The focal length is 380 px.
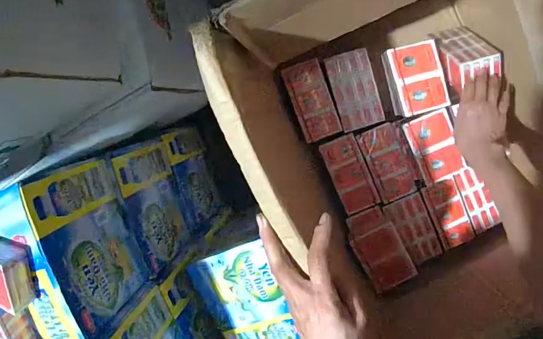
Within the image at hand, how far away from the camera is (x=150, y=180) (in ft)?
2.500

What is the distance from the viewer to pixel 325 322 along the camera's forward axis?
30.8 cm

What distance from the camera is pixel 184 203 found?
2.898 ft

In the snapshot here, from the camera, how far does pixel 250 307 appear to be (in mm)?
717

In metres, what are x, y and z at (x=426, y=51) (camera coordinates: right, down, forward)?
(0.232, -0.189, 0.538)

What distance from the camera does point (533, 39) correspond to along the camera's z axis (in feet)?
1.317

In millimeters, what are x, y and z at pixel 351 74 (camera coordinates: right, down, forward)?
(129, -161, 614)

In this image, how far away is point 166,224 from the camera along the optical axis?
0.768m

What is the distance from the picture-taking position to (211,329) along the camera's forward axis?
76.4 centimetres

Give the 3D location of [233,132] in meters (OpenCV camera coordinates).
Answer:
(-0.032, -0.031, 0.315)

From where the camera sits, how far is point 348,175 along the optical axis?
2.095 ft

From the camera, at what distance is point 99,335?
0.489 meters
